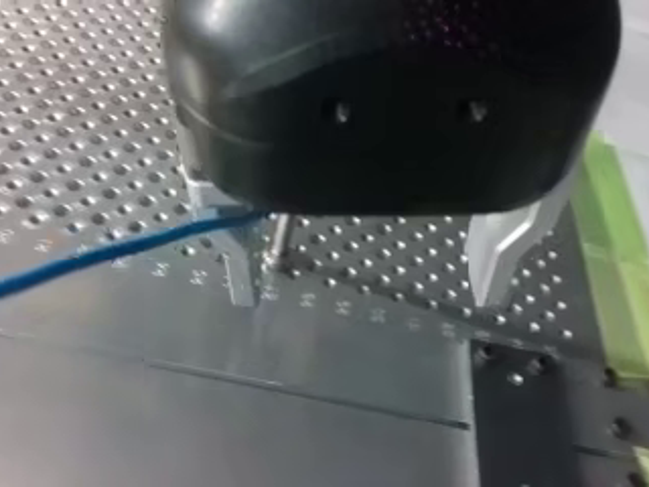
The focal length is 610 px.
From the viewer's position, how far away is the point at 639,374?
0.35m

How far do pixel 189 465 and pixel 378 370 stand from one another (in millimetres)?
104

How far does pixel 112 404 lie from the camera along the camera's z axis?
0.27 metres

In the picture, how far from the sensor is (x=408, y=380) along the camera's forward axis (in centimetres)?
31.4

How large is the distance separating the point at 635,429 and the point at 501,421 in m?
0.08

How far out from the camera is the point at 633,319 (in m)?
0.38

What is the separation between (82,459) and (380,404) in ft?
0.45

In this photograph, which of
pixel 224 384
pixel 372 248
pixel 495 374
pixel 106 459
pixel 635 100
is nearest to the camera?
pixel 106 459

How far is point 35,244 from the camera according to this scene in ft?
1.04

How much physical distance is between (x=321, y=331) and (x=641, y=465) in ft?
0.57

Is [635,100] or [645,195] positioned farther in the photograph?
[635,100]

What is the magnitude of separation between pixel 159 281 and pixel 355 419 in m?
0.12

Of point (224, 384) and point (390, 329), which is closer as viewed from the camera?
point (224, 384)

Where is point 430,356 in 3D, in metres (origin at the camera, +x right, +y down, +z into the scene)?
(0.057, 0.060, 0.326)

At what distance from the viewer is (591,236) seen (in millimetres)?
416

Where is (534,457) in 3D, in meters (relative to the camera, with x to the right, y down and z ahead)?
(0.101, 0.103, 0.296)

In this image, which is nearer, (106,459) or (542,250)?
(106,459)

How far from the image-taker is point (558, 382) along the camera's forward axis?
330 mm

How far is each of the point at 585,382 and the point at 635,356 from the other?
0.04 meters

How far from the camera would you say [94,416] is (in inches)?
10.54

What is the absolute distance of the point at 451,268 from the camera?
1.211ft

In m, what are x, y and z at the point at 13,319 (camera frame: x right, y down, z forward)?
(-0.146, 0.036, 0.289)

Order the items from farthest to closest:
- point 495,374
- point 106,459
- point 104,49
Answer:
point 104,49 > point 495,374 > point 106,459
